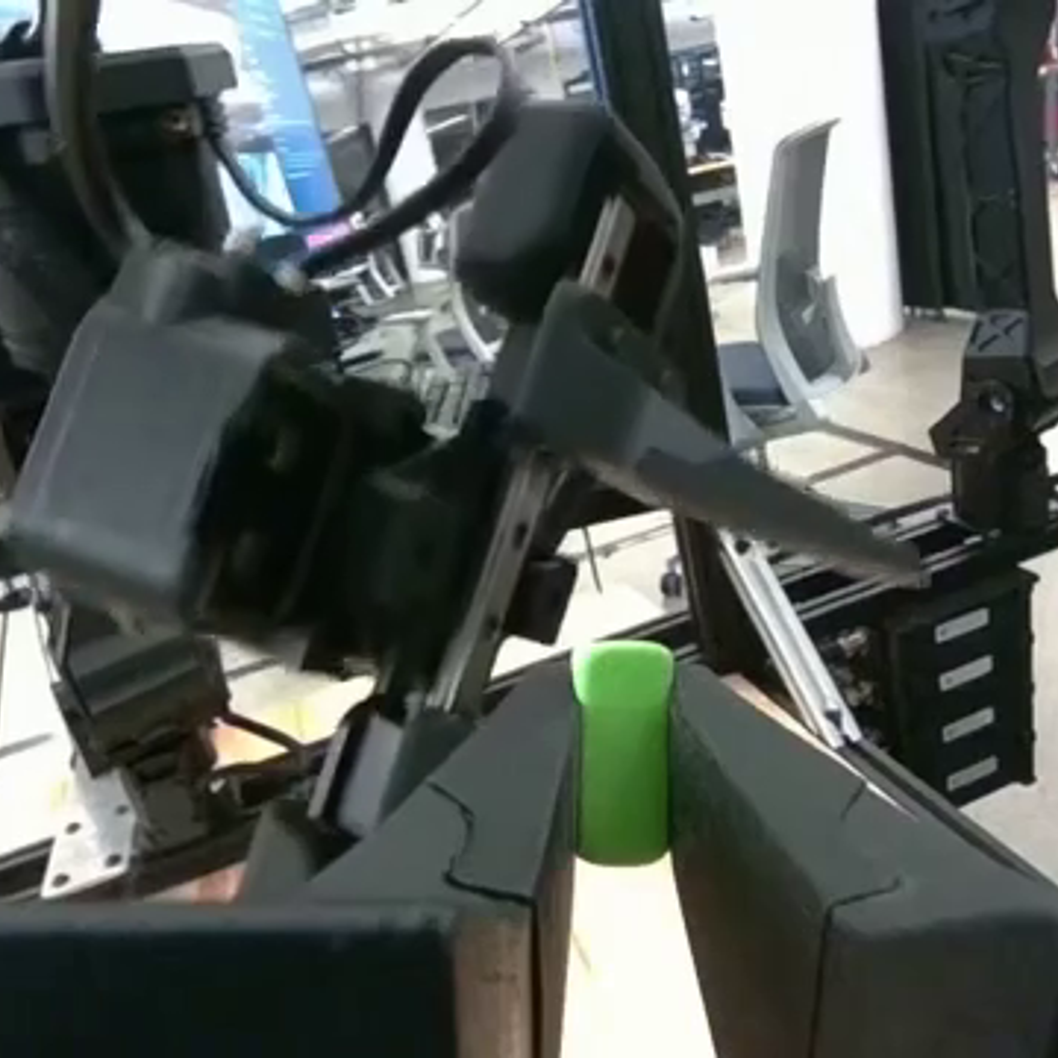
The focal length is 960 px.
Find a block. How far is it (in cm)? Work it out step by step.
Location: (621, 747)
Edges: (624, 642), (624, 865)
Size in the image = 865 - 642 = 223 px
Physical size ≈ 2.3 cm
Distance = focal length × physical size / size in the image = 960 × 2.3 / 223 = 9.9 cm
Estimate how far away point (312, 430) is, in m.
0.169
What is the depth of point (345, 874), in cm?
6.2
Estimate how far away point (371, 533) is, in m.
0.181
